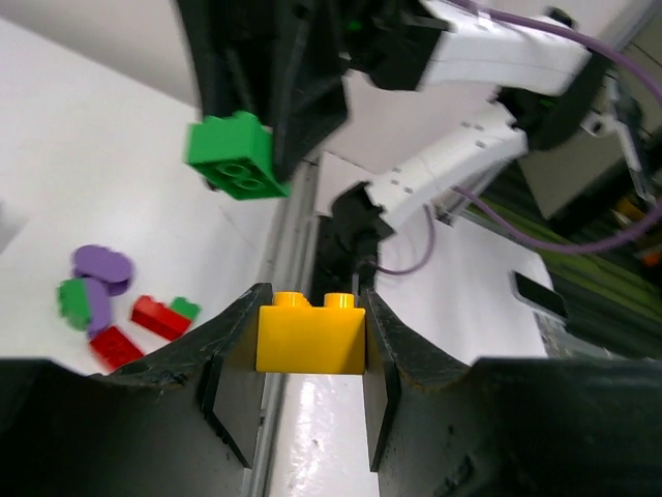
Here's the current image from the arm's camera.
**Question:** Estimate the camera's range to pixel column 498, row 75.
Options: 39.1 cm | 27.1 cm
**Answer:** 39.1 cm

**Question:** How far are pixel column 498, row 75 and pixel column 19, row 262 from each other?
Options: 53.5 cm | 87.7 cm
**Answer:** 53.5 cm

**Question:** I'm wondering how far pixel column 364, row 456 is from pixel column 540, row 302.
Options: 11.9 cm | 57.4 cm | 5.4 cm | 26.1 cm
**Answer:** 57.4 cm

**Question:** Work out how far pixel column 585, row 218 is from the camera's viewpoint.
Options: 740.9 cm | 338.4 cm
**Answer:** 338.4 cm

**Question:** depth of pixel column 383, row 310
Options: 11.9 cm | 27.1 cm | 17.9 cm | 7.9 cm
**Answer:** 11.9 cm

**Question:** Which has the larger distance to the camera, pixel column 540, row 302 or pixel column 364, row 456?
Options: pixel column 540, row 302 | pixel column 364, row 456
**Answer:** pixel column 540, row 302

